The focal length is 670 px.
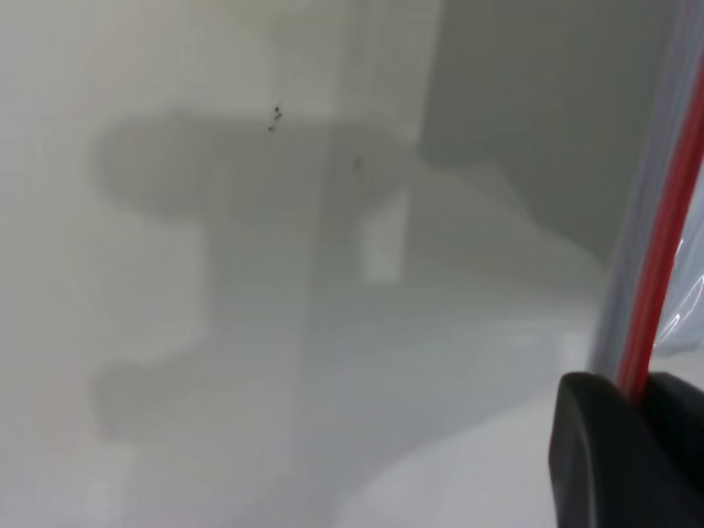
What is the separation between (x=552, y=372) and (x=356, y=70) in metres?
0.128

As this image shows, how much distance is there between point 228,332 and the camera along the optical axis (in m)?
0.224

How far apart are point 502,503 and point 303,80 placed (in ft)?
0.549

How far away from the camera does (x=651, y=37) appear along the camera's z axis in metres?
0.234

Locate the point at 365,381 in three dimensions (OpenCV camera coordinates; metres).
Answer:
(0.002, 0.038, 0.235)

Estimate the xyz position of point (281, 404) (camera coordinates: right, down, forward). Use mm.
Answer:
(-27, 45, 230)

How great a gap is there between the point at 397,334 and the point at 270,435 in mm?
56

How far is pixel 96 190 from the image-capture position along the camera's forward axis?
0.690 feet

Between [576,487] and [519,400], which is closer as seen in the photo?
[576,487]

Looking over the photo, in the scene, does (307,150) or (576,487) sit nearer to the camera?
(576,487)

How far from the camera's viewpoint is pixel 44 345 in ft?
0.701

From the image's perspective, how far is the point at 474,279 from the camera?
238 mm

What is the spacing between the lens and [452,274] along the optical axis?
236 millimetres

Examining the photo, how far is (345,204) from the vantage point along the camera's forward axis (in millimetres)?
225

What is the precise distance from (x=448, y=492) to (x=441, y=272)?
8.1cm

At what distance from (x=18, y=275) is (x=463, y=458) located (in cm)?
16.2

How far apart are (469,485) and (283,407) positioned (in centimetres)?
7.5

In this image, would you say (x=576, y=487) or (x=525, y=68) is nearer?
(x=576, y=487)

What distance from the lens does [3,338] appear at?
0.691 feet

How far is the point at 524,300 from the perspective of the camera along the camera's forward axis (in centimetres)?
24.3

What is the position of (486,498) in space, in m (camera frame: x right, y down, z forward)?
(0.047, 0.084, 0.250)
